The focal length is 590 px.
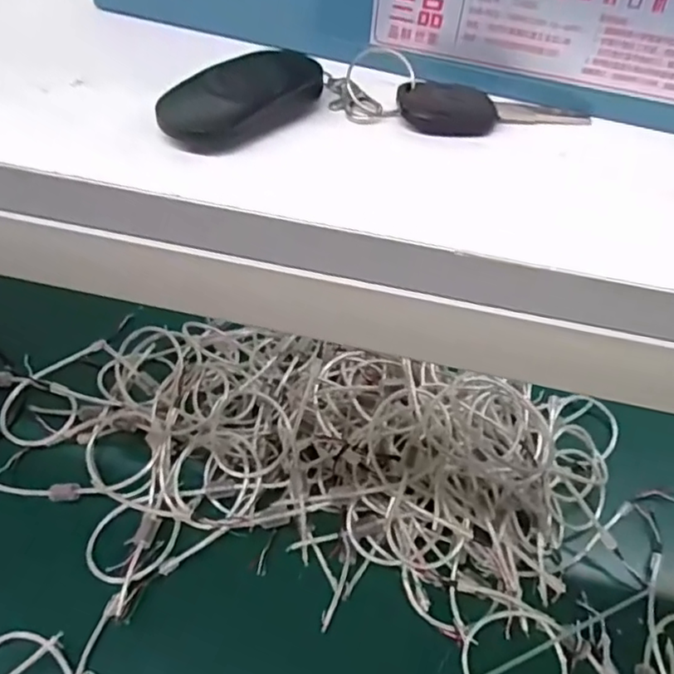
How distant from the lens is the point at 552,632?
0.50m

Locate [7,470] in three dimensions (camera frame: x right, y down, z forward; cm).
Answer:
(-31.4, 12.7, 56.7)

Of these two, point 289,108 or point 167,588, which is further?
point 167,588

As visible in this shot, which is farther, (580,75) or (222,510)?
(222,510)

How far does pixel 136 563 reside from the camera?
510mm

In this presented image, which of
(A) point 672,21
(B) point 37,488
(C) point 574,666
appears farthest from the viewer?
(B) point 37,488

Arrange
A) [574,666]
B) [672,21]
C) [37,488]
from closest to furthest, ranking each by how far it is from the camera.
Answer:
[672,21]
[574,666]
[37,488]

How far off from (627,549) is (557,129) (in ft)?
1.62

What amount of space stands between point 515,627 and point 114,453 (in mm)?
423

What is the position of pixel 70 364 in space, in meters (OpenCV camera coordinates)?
(-0.295, 0.031, 0.658)

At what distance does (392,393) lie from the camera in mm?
536

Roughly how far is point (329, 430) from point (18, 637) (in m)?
0.30

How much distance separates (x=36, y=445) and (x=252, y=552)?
0.24 m

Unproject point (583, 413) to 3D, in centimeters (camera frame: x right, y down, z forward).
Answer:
(27.5, 8.6, 66.2)

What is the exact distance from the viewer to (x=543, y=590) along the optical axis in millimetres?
520

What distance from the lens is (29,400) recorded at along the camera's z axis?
2.047ft

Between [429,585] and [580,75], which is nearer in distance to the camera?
[580,75]

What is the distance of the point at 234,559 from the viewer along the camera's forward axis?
52.7 centimetres

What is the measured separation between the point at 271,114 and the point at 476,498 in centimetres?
40.1

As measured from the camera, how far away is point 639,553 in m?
0.57

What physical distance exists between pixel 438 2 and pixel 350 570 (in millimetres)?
452

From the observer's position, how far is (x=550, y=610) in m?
0.51

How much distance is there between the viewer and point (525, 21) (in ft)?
0.71
